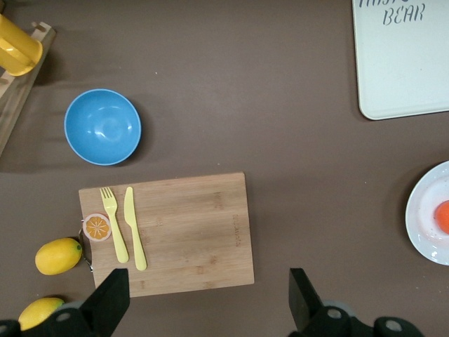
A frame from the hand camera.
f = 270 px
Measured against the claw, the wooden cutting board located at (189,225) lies left.
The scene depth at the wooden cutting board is 0.55 m.
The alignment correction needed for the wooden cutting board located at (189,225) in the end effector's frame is 0.06 m left and 0.08 m down.
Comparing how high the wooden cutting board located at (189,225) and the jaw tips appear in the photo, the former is higher.
